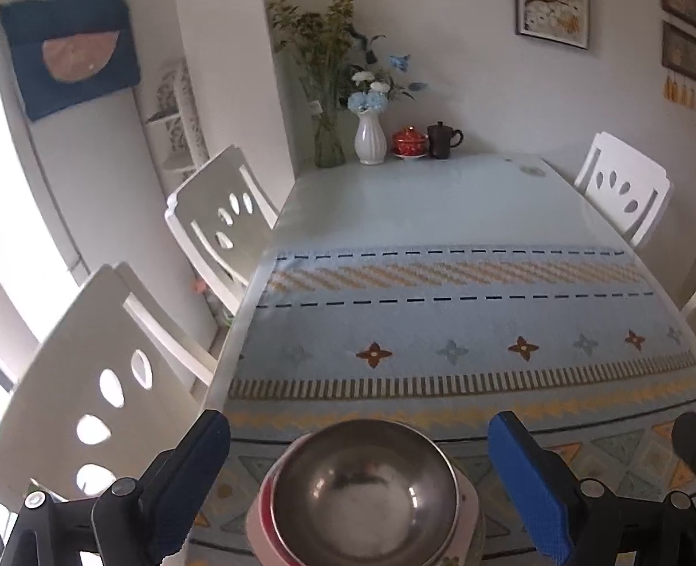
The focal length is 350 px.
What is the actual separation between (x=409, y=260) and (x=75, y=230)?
87.6 cm

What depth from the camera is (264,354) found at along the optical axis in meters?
0.459

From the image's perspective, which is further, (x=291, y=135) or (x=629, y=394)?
(x=291, y=135)

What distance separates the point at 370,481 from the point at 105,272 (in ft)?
1.355

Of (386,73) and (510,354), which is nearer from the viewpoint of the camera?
(510,354)

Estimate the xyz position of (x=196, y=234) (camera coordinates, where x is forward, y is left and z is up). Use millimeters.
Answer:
(603, 277, 94)

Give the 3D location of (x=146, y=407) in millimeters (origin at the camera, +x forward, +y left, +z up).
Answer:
(407, 281, -164)

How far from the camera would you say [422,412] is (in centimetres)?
36.5

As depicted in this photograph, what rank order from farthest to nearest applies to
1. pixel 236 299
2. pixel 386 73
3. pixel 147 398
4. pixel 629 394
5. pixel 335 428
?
pixel 386 73 > pixel 236 299 > pixel 147 398 > pixel 629 394 > pixel 335 428

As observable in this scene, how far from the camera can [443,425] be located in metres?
0.349

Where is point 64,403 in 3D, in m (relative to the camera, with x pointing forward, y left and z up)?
(0.288, 0.327, -0.126)

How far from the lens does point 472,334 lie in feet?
1.469

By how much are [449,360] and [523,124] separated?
3.081 feet

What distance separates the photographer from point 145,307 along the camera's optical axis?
17.70 inches

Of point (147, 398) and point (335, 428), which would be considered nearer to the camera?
point (335, 428)

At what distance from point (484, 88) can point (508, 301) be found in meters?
0.779

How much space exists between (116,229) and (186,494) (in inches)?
43.91

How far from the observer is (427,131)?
1.009 metres

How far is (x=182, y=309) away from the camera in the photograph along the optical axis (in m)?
1.292

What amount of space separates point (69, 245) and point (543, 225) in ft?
3.818

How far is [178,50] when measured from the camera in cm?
85.4

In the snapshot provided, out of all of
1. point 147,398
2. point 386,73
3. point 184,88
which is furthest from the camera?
point 386,73

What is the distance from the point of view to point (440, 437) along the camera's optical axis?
337 mm
